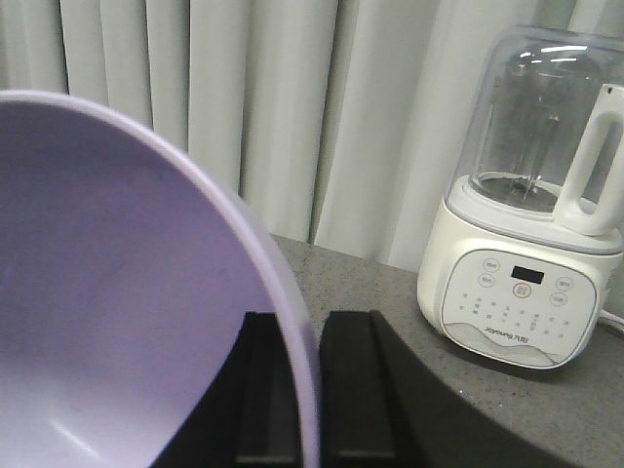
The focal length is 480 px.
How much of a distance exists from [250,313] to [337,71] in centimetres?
63.5

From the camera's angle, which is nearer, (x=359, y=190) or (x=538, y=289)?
(x=538, y=289)

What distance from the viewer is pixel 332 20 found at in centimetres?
66.8

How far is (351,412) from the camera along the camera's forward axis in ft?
0.264

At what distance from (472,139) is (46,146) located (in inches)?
21.58

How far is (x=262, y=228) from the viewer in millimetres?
97

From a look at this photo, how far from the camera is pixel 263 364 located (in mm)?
90

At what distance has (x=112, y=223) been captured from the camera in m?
0.147

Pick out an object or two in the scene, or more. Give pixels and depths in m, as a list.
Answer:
- lavender bowl (126, 293): 0.156 m
- blender (526, 223): 0.523 m

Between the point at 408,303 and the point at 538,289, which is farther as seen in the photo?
the point at 408,303

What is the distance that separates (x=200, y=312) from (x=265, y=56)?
2.118 ft

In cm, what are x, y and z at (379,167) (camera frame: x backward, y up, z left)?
(-71.9, 7.6, -9.7)

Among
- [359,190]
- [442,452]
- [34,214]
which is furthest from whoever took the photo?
[359,190]

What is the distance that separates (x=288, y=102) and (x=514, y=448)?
69.5cm

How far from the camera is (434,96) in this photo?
2.163 ft

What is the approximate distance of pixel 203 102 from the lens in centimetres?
75.6

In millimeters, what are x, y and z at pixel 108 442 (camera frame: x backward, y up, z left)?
(-155, -71, 65)

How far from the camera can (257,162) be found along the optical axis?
79.7cm
